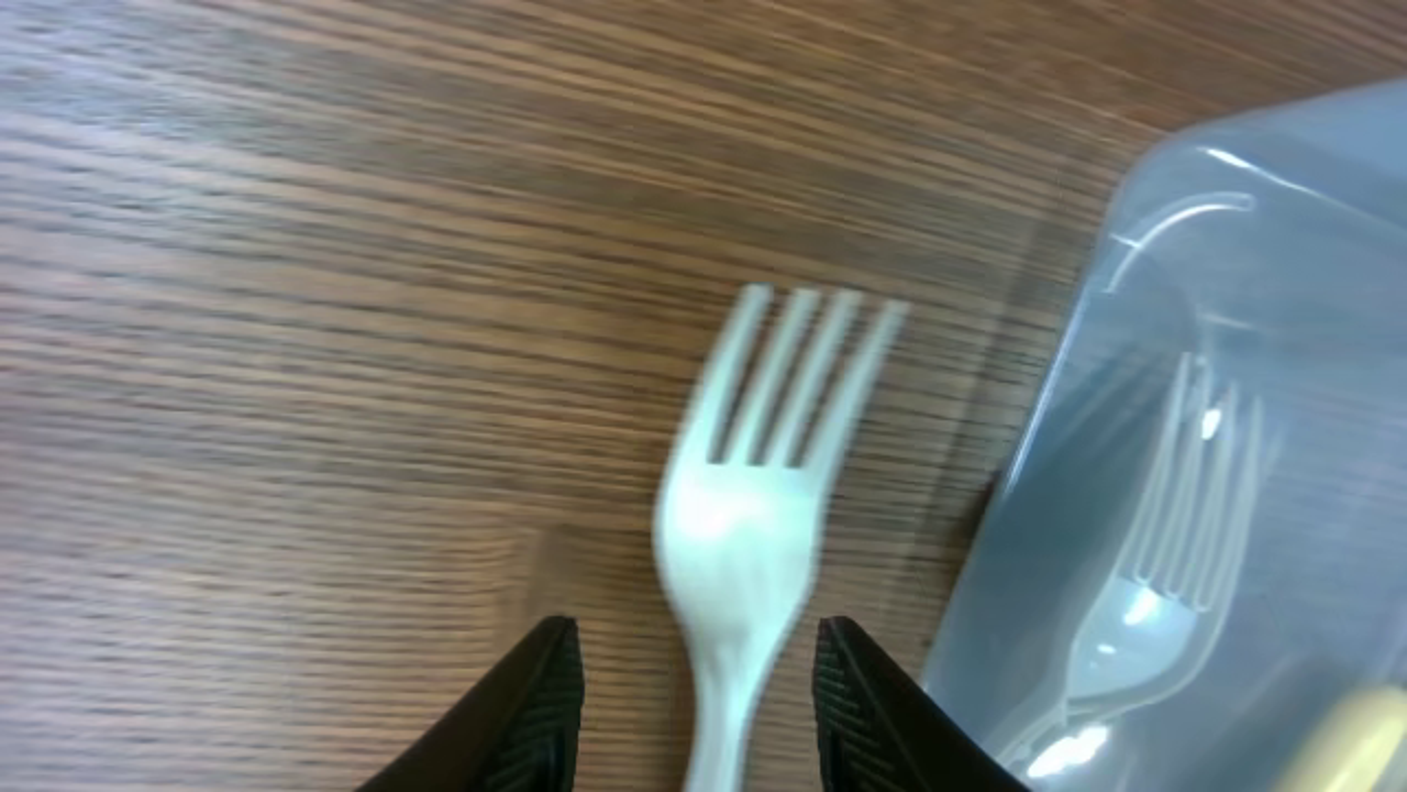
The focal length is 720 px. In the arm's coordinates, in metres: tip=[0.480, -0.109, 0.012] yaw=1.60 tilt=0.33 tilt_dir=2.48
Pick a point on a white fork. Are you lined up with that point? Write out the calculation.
White fork: pixel (744, 487)
Spot straight below the gripper: (671, 580)
Gap right in the image: about 0.011 m
Gap up in the image: about 0.015 m
Image right, in the arm's axes = (cos(yaw), sin(yaw)) = (cos(1.60), sin(1.60)) = (-0.029, 1.000)
Image up, in the arm's axes = (-sin(yaw), cos(yaw)) = (-1.000, -0.029)
Move = gap right * image right + gap up * image up = 0.011 * (-0.029, 1.000) + 0.015 * (-1.000, -0.029) = (-0.015, 0.011) m
New position = tip + move = (0.480, -0.109) + (-0.015, 0.011) = (0.465, -0.098) m
Length of the move = sqrt((-0.015)^2 + 0.011^2) = 0.019 m
Lined up (within 0.02 m)? 0.019 < 0.02, so yes
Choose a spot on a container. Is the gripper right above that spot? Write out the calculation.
Container: pixel (1243, 289)
Spot straight below the gripper: (671, 580)
Gap right in the image: about 0.103 m
Gap up in the image: about 0.047 m
Image right, in the arm's axes = (cos(yaw), sin(yaw)) = (cos(1.60), sin(1.60)) = (-0.029, 1.000)
Image up, in the arm's axes = (-sin(yaw), cos(yaw)) = (-1.000, -0.029)
Move = gap right * image right + gap up * image up = 0.103 * (-0.029, 1.000) + 0.047 * (-1.000, -0.029) = (-0.050, 0.102) m
New position = tip + move = (0.480, -0.109) + (-0.050, 0.102) = (0.430, -0.007) m
Length of the move = sqrt((-0.050)^2 + 0.102^2) = 0.114 m
Lined up (within 0.02 m)? 0.114 >= 0.02, so no
